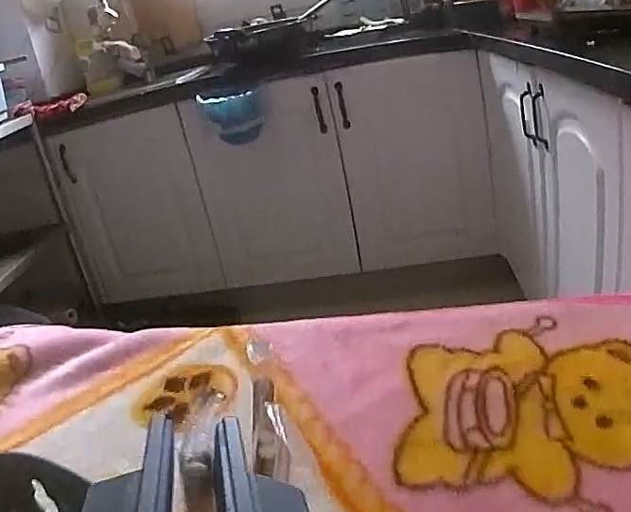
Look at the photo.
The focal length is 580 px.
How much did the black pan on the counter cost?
Can't tell from the photo.
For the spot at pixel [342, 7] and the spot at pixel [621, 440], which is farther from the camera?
spot at pixel [342, 7]
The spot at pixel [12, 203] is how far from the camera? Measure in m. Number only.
1.62
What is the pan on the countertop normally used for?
It is normally used for cooking food.
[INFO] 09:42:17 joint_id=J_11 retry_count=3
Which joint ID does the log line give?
J_11
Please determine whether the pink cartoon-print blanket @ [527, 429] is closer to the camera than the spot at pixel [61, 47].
yes
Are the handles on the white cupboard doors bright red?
No, the handles on the white cupboard doors are black.
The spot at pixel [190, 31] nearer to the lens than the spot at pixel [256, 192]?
no
